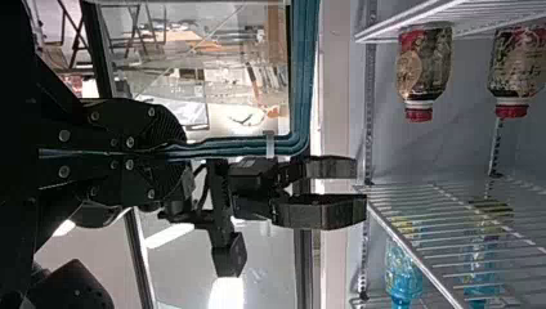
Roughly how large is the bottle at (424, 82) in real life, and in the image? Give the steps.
Real size ~ 13.4 cm
Opposite edges: (424, 25), (424, 121)
Size in pixels = 121 - 25 = 96 px
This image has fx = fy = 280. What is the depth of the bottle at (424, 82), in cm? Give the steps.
Depth = focal length * real size / size in pixels = 280 * 13.4 / 96 = 39.1 cm
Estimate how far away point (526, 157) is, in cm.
56.1
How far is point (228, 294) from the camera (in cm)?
79.4
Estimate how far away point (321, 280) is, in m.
0.67
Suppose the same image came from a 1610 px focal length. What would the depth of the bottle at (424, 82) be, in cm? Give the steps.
Depth = focal length * real size / size in pixels = 1610 * 13.4 / 96 = 224.7 cm
